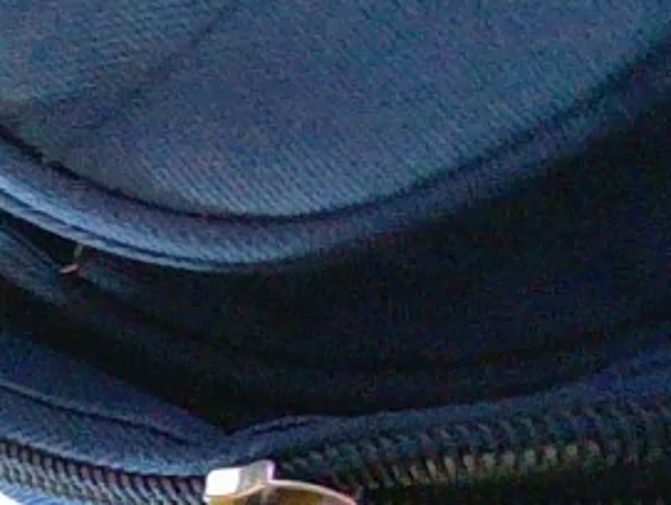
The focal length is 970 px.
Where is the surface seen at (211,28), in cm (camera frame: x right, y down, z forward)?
(-1.3, -2.3, 9.6)

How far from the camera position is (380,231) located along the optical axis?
4.00 inches

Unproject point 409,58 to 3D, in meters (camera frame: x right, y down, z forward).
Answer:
(0.007, -0.019, 0.096)

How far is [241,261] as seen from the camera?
3.97 inches

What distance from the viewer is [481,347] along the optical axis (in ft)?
0.365

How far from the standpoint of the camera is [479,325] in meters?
0.110

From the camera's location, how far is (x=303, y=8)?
0.095 meters

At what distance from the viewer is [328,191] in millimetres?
98

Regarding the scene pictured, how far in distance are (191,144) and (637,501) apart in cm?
5.5

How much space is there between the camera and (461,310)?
109mm

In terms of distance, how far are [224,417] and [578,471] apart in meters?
0.041

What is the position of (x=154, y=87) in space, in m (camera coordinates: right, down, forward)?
(-0.019, -0.017, 0.098)

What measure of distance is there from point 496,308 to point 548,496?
2.3 centimetres

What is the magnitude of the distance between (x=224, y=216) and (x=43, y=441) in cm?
3.0

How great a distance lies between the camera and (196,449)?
95 millimetres

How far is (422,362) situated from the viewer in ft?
0.366

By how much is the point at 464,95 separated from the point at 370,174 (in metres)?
0.012

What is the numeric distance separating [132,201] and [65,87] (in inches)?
0.54
